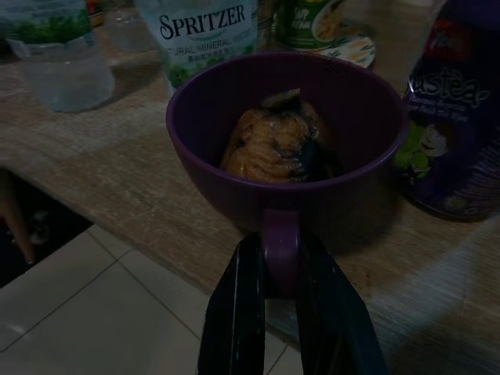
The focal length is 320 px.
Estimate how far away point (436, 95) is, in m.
0.14
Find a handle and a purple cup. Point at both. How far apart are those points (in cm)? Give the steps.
Handle: pixel (282, 226), depth ≈ 9.5 cm
Purple cup: pixel (252, 207), depth ≈ 10.6 cm
Difference in the image plane ≈ 1.0 cm
Depth difference = 10.6 - 9.5 = 1.1 cm
Distance = sqrt(difference in the image plane^2 + depth difference^2) = sqrt(1.0^2 + 1.1^2) = 1.5 cm
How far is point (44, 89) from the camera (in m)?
0.25
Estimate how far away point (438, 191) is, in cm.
16.4
